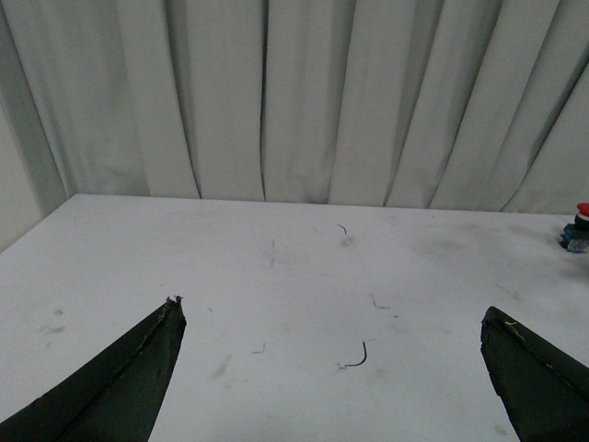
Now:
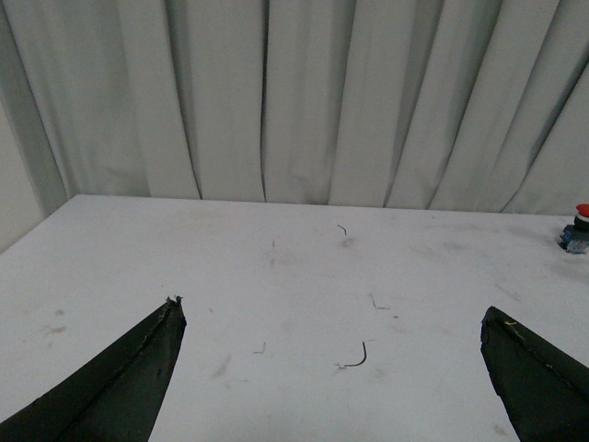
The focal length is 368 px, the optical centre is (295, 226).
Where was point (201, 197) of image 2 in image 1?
[200, 196]
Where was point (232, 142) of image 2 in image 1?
[231, 141]
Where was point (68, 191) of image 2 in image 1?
[67, 190]
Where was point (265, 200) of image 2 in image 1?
[265, 199]
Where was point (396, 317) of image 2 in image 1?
[396, 316]
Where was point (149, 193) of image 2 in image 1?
[148, 193]
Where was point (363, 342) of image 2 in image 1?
[364, 341]
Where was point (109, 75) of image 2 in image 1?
[109, 74]
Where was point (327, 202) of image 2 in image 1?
[327, 201]
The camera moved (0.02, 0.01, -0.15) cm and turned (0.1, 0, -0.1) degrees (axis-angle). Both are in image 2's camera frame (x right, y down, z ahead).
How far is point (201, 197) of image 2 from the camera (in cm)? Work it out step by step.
Match in image 1: (200, 196)
Lens distortion: small
With the camera's turn undone = (200, 196) rotated by (-0.1, 0, 0.1) degrees = (200, 196)
Shift in x = 200 − 201 = -1 px, too small to triangulate
Depth ≈ 70.4 cm
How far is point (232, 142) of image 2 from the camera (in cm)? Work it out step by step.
Match in image 1: (231, 141)
Lens distortion: small
With the camera's turn undone = (231, 141) rotated by (-0.1, 0, 0.1) degrees = (231, 142)
Shift in x = 231 − 232 = -1 px, too small to triangulate
Depth ≈ 62.0 cm
